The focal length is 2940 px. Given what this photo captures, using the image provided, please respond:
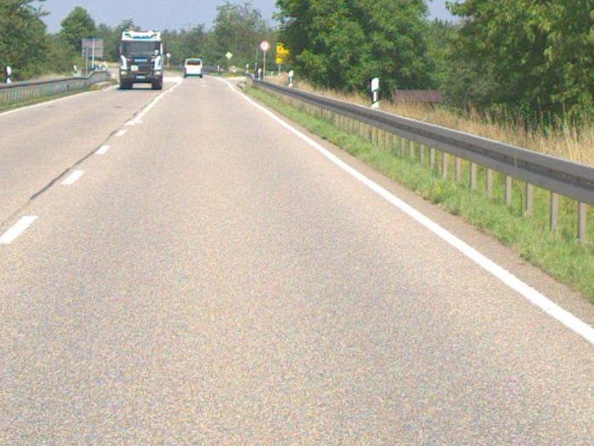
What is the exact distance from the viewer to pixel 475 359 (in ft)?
51.1

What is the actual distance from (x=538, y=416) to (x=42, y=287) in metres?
7.18

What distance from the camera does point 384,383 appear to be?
1431 cm

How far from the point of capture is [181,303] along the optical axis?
18879 mm

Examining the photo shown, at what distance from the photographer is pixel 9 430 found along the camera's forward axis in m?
12.3

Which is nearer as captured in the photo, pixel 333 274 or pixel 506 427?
pixel 506 427

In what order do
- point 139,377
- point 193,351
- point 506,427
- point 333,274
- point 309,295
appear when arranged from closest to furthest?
1. point 506,427
2. point 139,377
3. point 193,351
4. point 309,295
5. point 333,274

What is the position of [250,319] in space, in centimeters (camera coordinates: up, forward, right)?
(-57, 1764, -28)

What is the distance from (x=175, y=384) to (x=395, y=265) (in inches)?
342

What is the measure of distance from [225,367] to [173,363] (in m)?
0.31

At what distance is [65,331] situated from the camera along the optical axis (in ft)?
55.1

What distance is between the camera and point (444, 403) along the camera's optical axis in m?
13.5

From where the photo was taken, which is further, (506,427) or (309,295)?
(309,295)

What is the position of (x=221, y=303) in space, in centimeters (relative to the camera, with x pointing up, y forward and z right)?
(-51, 1882, -48)

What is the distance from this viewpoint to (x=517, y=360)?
1556cm

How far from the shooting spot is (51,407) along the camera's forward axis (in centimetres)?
1311

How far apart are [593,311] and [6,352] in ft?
15.7

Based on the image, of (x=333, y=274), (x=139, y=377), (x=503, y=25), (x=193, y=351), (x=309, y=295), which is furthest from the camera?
(x=503, y=25)

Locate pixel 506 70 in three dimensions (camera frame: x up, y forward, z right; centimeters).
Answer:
(318, 6185, 441)

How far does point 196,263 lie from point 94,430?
10.3m

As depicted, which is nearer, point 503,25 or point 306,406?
point 306,406

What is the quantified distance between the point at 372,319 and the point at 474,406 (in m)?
4.38

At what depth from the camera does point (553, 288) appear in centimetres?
2056
